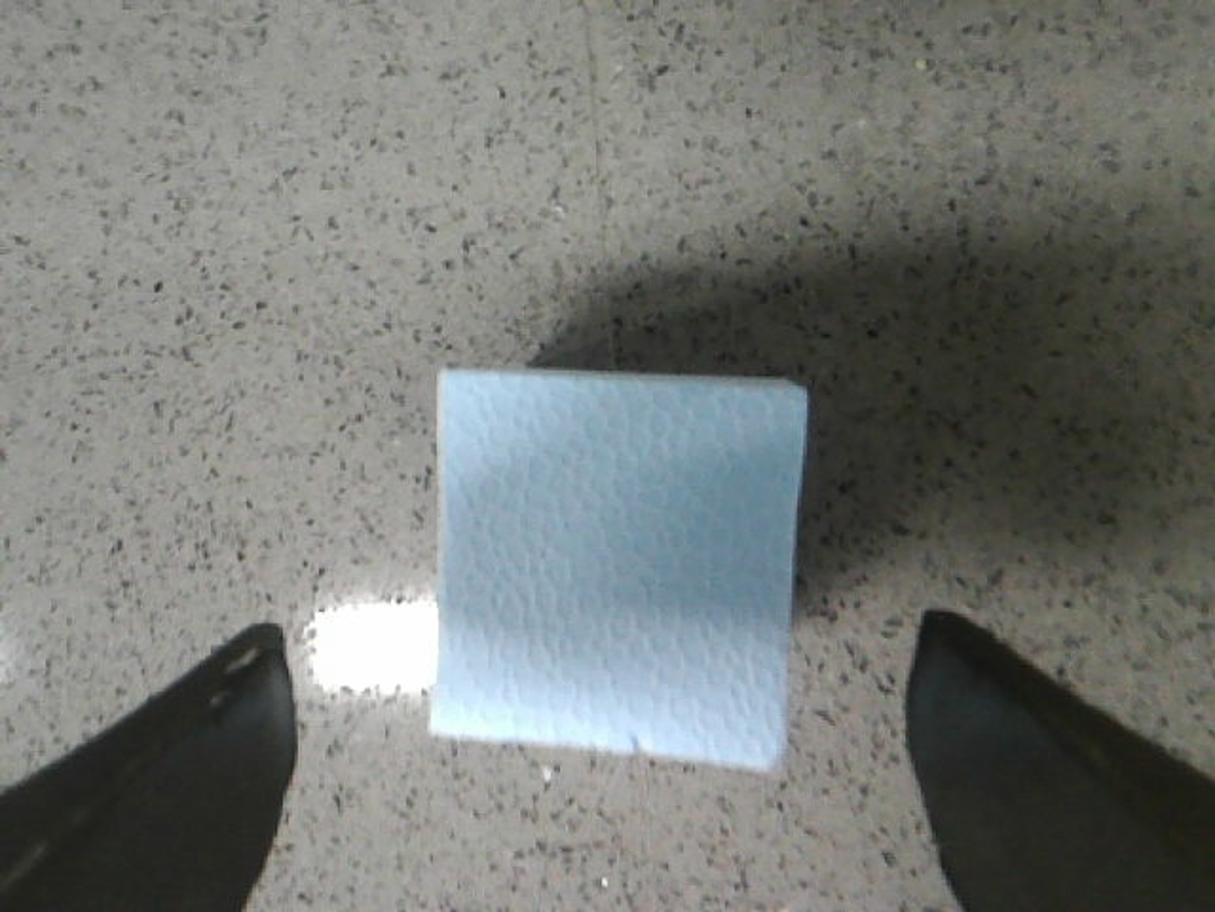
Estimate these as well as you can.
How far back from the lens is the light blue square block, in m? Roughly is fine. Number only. 0.15
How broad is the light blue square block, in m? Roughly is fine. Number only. 0.06
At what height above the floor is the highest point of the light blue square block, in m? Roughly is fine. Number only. 0.06
